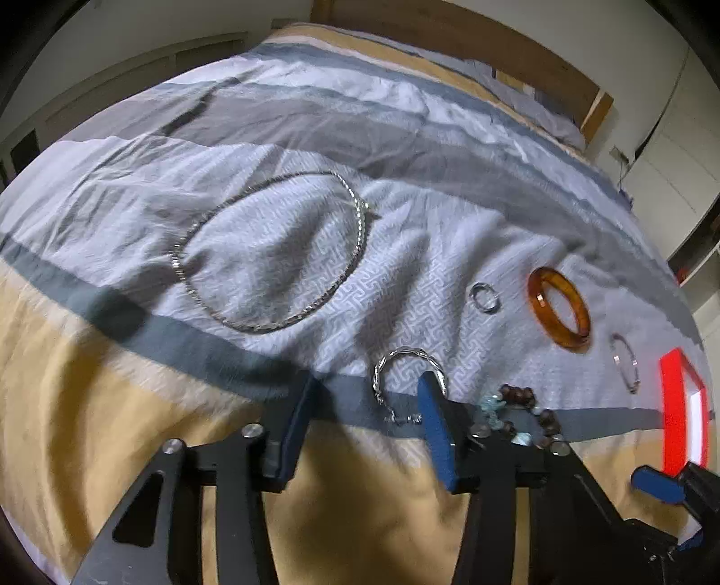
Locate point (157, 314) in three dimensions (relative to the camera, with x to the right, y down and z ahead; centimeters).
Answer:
(-10.6, 0.4, 11.2)

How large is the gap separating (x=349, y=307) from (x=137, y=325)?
0.114 meters

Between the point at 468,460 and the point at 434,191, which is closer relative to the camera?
the point at 468,460

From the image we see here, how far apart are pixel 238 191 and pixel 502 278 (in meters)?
0.205

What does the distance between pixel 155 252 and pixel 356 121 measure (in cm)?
28.2

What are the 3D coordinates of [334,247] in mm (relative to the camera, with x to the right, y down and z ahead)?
(-19, -36, 165)

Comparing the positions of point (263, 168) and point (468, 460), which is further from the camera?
point (263, 168)

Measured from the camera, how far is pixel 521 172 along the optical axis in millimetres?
357

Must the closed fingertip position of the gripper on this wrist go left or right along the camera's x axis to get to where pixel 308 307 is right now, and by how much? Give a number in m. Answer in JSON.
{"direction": "left", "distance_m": 0.029}

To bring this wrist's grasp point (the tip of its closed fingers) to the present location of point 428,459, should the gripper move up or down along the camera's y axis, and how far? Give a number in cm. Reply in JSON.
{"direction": "down", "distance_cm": 3.6}

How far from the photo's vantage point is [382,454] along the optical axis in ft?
0.349

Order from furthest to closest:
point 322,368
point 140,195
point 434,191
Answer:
point 434,191 > point 140,195 > point 322,368

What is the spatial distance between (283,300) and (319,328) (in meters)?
0.024

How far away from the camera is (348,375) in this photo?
122mm

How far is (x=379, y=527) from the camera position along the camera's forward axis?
0.088m

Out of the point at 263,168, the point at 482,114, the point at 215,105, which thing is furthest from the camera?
the point at 482,114

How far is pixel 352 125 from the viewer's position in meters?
0.281

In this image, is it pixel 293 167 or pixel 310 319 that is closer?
pixel 310 319

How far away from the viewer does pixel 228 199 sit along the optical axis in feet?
0.556

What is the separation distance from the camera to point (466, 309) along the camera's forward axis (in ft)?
0.541

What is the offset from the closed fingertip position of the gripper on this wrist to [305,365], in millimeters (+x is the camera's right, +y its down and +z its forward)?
(-27, -9, -11)

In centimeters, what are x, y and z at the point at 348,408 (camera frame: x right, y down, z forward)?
(-0.8, 4.4, 11.4)

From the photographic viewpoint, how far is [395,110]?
1.181ft

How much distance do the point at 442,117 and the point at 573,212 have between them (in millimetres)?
284

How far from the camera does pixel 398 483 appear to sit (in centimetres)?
10.1

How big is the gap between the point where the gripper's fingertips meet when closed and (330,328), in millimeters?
30

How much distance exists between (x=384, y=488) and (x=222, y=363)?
88mm
